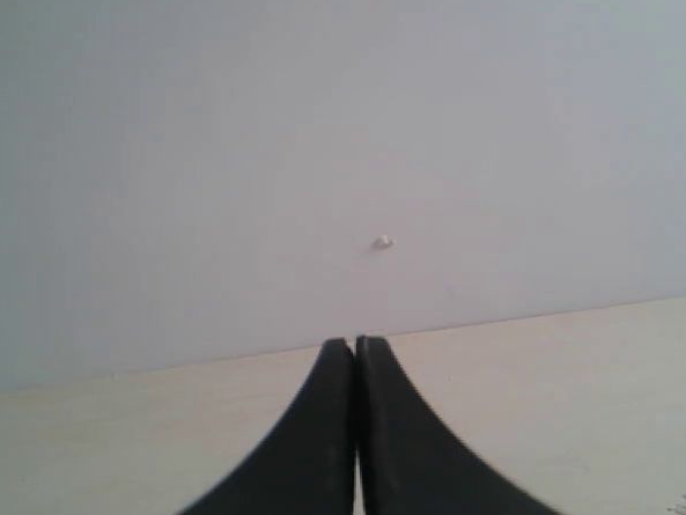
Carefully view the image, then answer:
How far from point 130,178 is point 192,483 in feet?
1.00

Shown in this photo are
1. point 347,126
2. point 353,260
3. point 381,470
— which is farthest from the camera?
point 353,260

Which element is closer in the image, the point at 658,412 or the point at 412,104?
the point at 658,412

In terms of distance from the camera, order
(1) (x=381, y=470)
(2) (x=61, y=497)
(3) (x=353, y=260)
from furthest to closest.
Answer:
(3) (x=353, y=260)
(2) (x=61, y=497)
(1) (x=381, y=470)

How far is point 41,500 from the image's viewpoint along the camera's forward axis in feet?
1.63

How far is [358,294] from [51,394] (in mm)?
370

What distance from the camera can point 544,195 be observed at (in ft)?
2.21

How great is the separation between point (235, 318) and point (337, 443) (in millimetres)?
620

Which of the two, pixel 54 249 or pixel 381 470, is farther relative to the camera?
pixel 54 249

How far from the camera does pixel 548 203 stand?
0.68 meters

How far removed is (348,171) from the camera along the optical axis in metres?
0.63

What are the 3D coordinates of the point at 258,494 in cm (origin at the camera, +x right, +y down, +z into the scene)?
(-1.0, 2.7, 6.7)

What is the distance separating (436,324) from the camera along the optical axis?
28.73 inches

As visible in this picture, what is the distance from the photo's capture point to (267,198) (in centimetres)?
62.7

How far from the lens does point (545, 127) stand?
0.64 metres

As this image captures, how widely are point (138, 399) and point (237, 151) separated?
11.60 inches

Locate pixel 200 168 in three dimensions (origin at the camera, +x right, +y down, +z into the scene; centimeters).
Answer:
(-15.1, -9.5, 60.2)

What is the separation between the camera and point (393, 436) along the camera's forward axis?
8.0 cm

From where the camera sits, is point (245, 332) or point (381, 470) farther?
point (245, 332)

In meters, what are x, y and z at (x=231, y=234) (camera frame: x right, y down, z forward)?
(-0.124, -0.026, 0.638)

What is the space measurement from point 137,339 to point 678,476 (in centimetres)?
55.3

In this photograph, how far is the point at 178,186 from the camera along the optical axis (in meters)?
0.61

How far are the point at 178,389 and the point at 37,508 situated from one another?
0.19m
